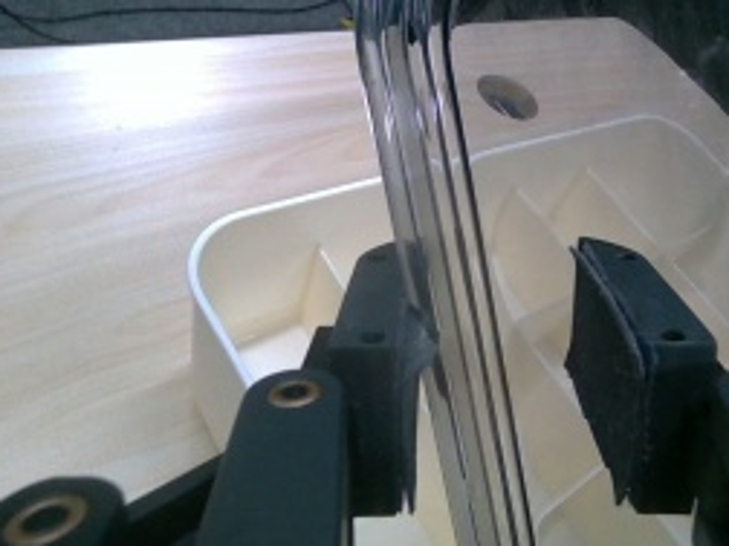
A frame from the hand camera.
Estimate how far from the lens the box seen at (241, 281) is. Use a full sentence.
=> The distance between the camera and the box seen at (241, 281) comes out to 24.2 centimeters.
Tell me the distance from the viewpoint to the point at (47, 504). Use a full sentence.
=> The photo places the point at (47, 504) at a depth of 6.2 centimeters.
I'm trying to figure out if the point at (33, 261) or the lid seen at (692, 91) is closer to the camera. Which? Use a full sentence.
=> Between the point at (33, 261) and the lid seen at (692, 91), the one closer to the camera is the lid seen at (692, 91).
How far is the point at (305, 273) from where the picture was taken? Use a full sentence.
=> Measured from the camera, the point at (305, 273) is 25.8 centimeters away.
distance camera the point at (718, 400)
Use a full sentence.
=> From where the picture was taken, the point at (718, 400) is about 6.5 centimeters away.
